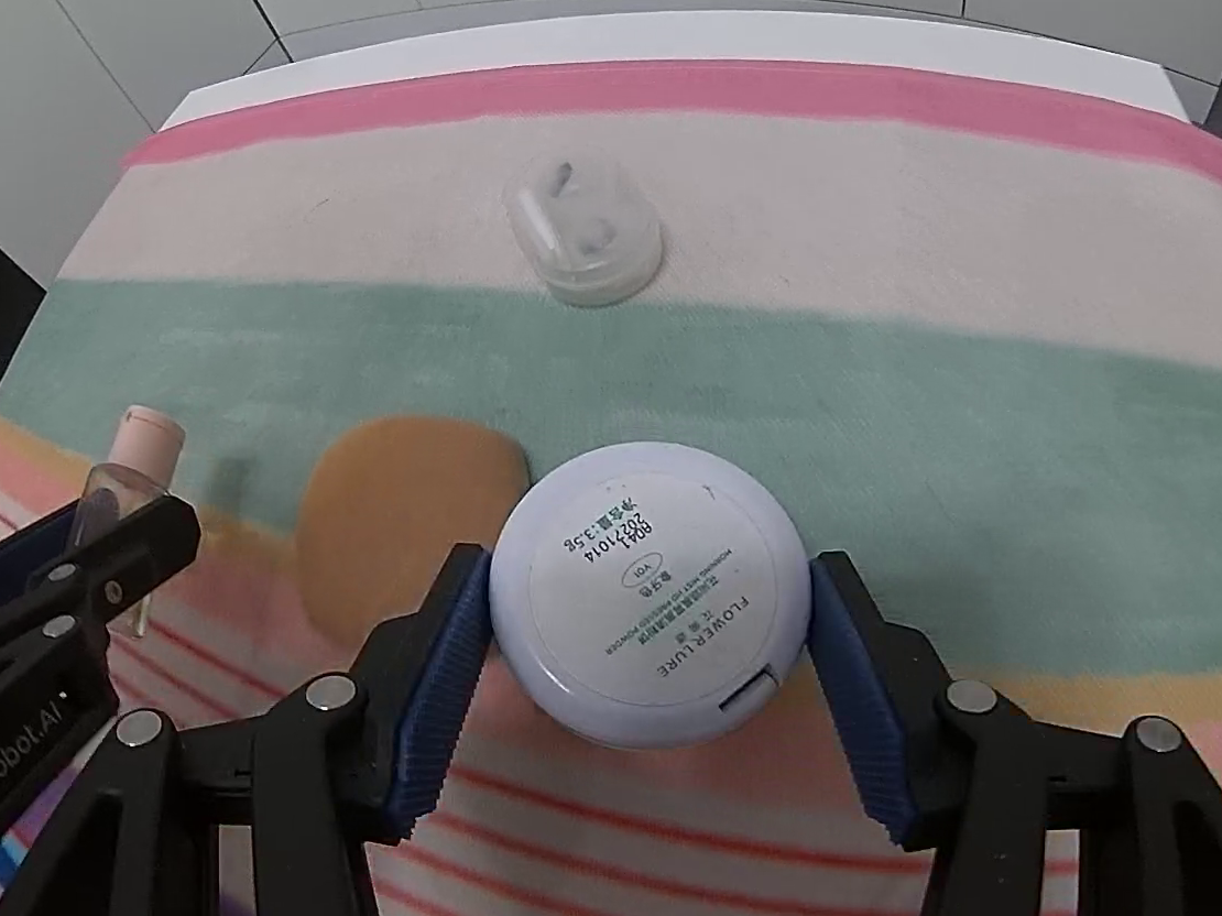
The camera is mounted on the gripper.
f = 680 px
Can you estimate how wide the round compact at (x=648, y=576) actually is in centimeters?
5.5 cm
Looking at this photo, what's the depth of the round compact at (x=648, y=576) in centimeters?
11.2 cm
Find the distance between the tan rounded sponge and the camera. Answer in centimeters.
15.4 cm
